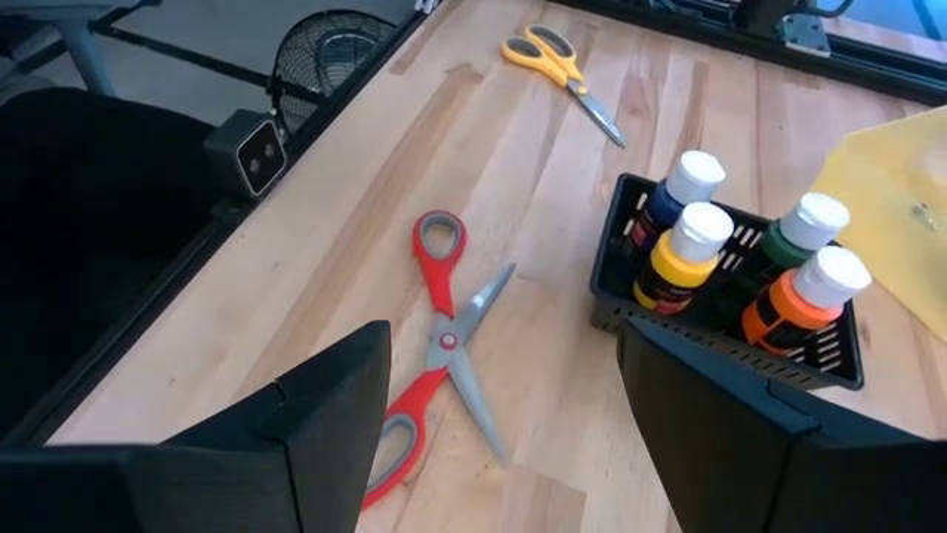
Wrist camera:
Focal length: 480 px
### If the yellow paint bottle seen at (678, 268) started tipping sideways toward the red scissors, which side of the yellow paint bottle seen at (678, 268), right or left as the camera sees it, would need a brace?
Left.

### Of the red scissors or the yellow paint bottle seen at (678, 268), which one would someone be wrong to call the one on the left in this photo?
The yellow paint bottle.

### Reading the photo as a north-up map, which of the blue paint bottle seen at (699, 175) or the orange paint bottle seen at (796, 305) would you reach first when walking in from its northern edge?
The blue paint bottle.

